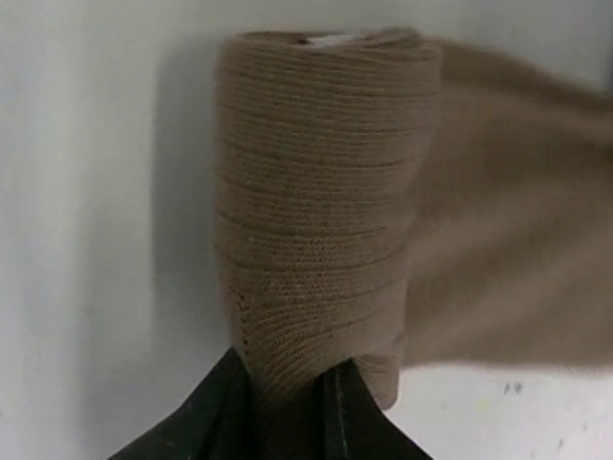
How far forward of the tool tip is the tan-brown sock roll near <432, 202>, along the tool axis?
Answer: 3.6 centimetres
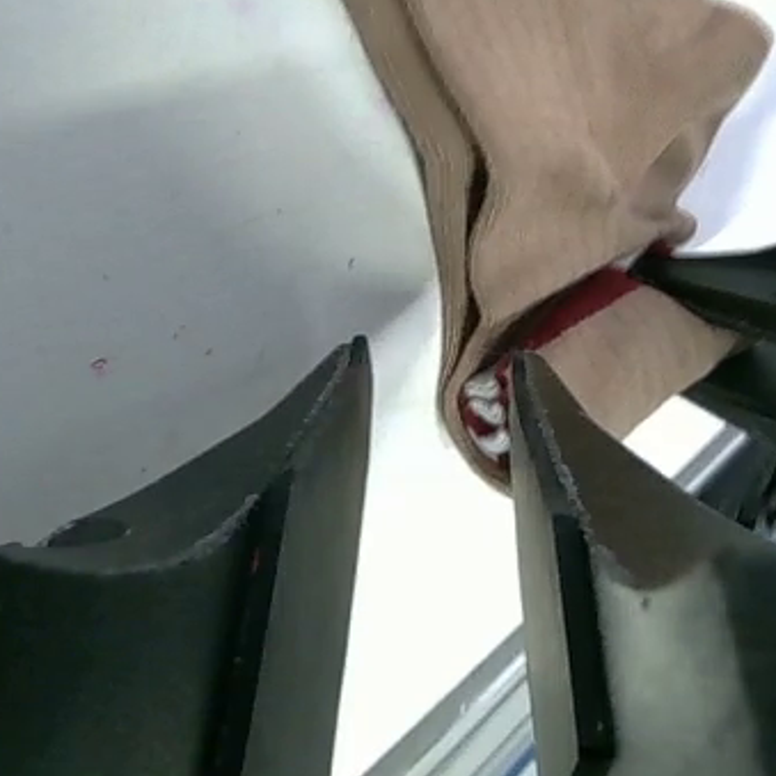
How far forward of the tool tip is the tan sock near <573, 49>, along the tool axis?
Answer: 5.5 centimetres
